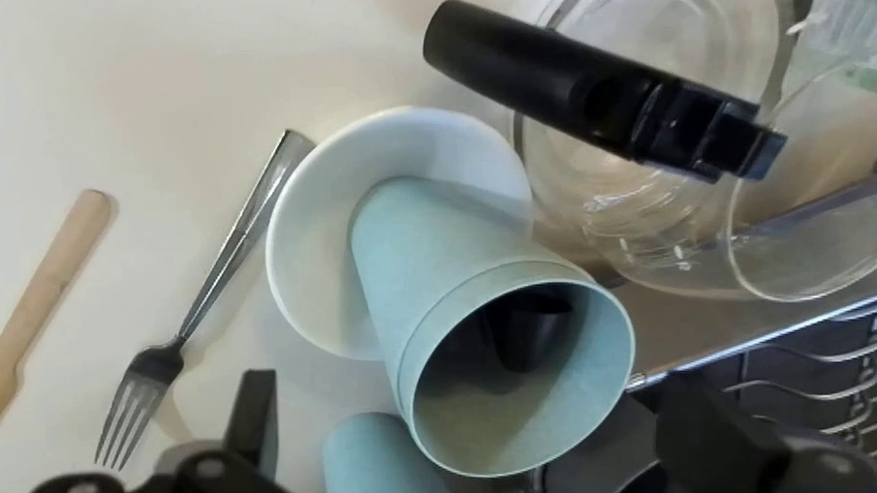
**Question:** Identify the one closer to the camera: the black handle at [668, 123] or the metal fork at [156, 365].
**Answer:** the black handle

**Question:** I need the actual distance from the black handle at [668, 123] to the metal fork at [156, 365], not the on-screen one. Measure in m.
**Answer:** around 0.271 meters

**Question:** Please, the length of the black handle at [668, 123]? Measure in m.
**Answer:** around 0.129 meters

